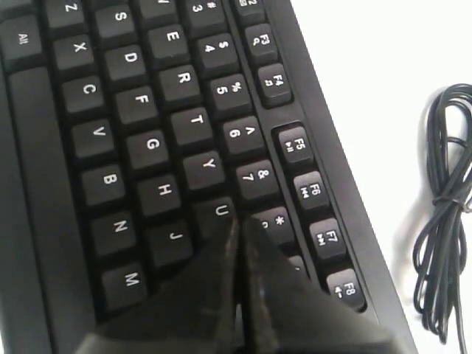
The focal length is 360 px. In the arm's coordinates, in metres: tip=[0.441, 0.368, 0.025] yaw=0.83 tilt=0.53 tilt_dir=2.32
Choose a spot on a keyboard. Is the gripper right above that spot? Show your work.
Keyboard: pixel (161, 119)
Where the gripper would land: (236, 260)
Offset right in the picture ≈ -0.031 m
Offset up in the picture ≈ 0.054 m
Picture right, in the arm's axes = (cos(yaw), sin(yaw)) = (cos(0.83), sin(0.83)) = (0.675, 0.738)
Picture up, in the arm's axes = (-sin(yaw), cos(yaw)) = (-0.738, 0.675)
Move = offset right × picture right + offset up × picture up = -0.031 × (0.675, 0.738) + 0.054 × (-0.738, 0.675) = (-0.061, 0.014) m
Target = tip + move = (0.441, 0.368) + (-0.061, 0.014) = (0.380, 0.382) m
Length of the move = √((-0.061)² + 0.014²) = 0.063 m
Lined up (within 0.02 m)? 0.063 ≥ 0.02, so no
